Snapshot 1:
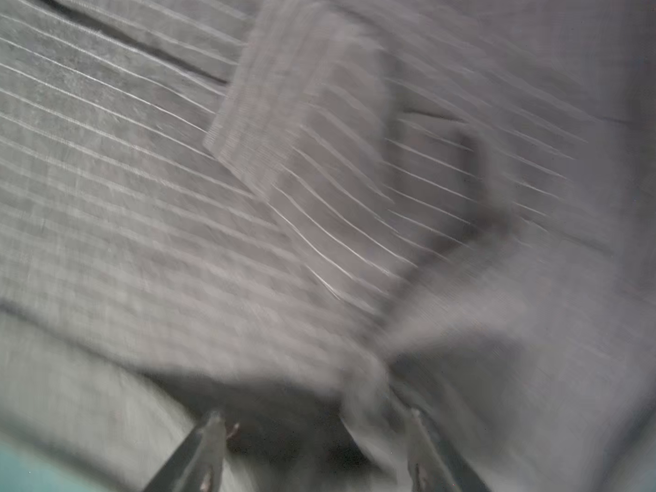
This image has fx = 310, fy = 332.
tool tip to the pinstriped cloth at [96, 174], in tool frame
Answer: 0.117 m left, 0.045 m up and 0.116 m forward.
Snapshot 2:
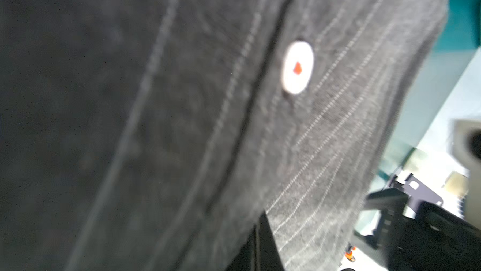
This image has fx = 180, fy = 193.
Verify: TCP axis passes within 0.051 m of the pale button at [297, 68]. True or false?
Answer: False.
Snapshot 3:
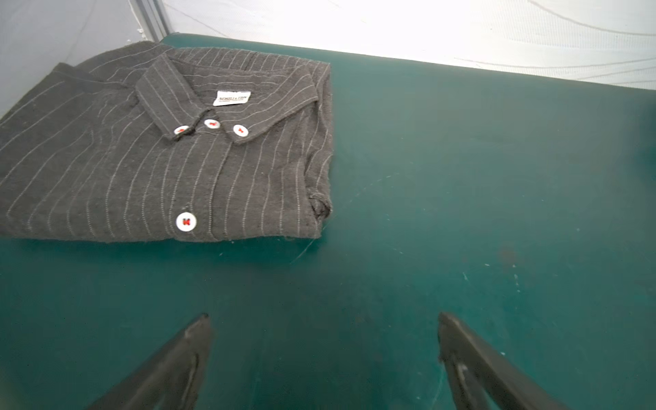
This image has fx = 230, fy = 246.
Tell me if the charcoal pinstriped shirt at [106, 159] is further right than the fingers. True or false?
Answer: False.
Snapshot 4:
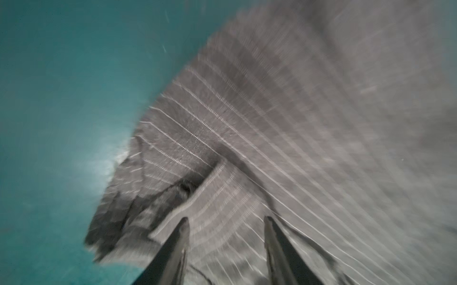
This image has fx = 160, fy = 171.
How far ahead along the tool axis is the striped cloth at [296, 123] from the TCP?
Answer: Approximately 0.066 m.
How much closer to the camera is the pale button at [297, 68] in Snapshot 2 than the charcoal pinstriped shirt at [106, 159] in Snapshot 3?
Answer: 0.095 m.
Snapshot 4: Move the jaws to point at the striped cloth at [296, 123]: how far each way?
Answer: 0.062 m right and 0.037 m up.
